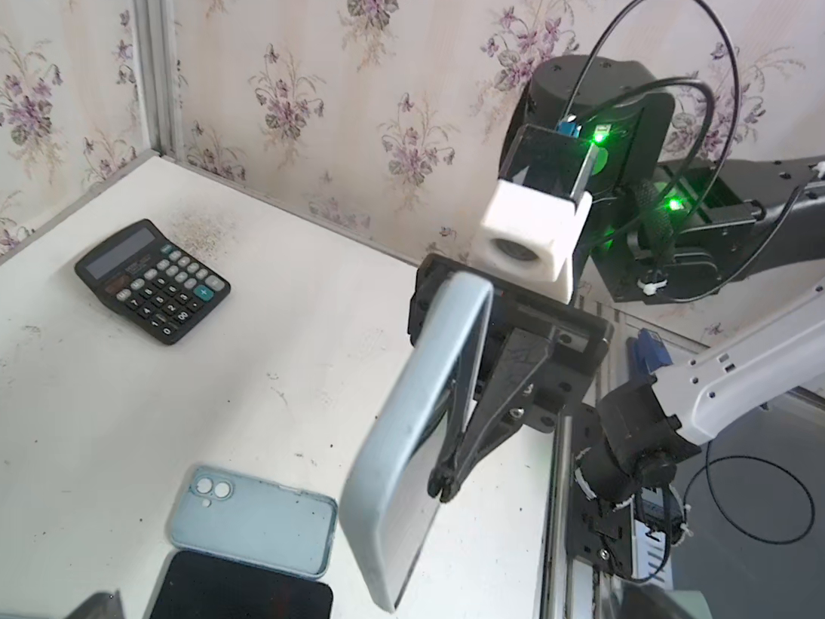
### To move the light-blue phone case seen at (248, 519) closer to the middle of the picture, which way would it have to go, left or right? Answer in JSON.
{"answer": "right"}

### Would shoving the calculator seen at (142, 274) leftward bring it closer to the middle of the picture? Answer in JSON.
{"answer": "no"}

